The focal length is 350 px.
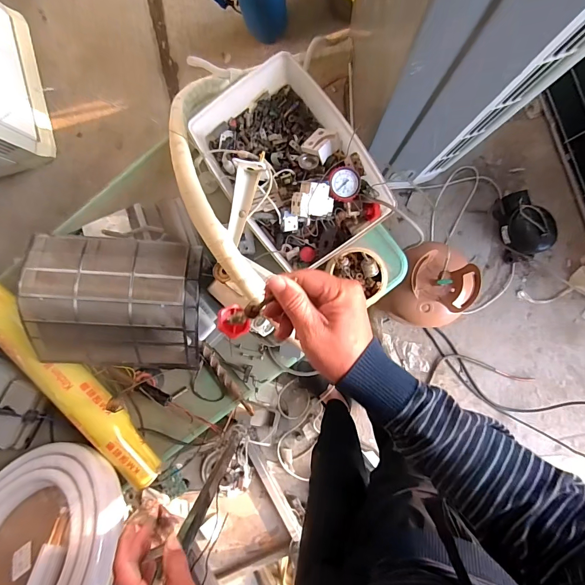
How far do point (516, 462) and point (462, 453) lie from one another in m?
0.04

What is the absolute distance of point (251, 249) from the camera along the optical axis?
76.7 cm

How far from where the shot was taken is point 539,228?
42.11 inches

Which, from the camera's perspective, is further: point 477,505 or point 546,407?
point 546,407

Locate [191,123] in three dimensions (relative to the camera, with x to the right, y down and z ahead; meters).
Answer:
(-0.200, -0.334, 0.695)

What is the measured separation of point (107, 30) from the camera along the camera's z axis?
1.33 m

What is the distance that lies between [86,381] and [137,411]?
136 mm

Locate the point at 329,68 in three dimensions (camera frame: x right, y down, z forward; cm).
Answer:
(13.4, -80.6, 126.1)

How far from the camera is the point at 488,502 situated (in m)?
0.29

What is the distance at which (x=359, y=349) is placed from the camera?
324mm

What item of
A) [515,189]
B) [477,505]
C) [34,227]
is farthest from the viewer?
[34,227]

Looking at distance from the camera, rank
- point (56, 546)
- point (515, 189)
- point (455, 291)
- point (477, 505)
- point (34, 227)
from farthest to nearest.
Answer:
point (34, 227) > point (515, 189) > point (455, 291) > point (56, 546) > point (477, 505)

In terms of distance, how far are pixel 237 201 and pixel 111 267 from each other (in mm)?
282

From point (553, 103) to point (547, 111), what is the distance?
0.122 feet

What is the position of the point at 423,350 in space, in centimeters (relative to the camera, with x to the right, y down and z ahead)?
(48.2, 21.4, 128.9)

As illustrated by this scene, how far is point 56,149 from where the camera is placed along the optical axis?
4.412ft

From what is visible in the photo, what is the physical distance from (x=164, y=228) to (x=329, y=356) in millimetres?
549

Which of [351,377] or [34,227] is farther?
[34,227]

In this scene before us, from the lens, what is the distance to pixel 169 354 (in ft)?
2.51

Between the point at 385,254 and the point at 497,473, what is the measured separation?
542 millimetres

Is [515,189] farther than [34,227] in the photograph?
No

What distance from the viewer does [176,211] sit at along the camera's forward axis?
0.77 meters

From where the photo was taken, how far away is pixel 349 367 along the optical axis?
0.32 m
